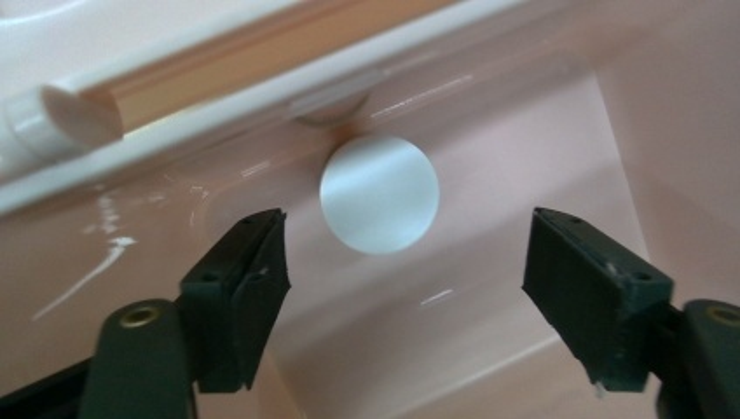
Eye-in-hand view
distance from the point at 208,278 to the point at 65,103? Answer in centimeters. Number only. 3.6
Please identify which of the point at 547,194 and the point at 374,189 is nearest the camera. point at 374,189
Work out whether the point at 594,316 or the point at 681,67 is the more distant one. point at 681,67
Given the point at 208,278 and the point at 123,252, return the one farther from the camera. point at 123,252
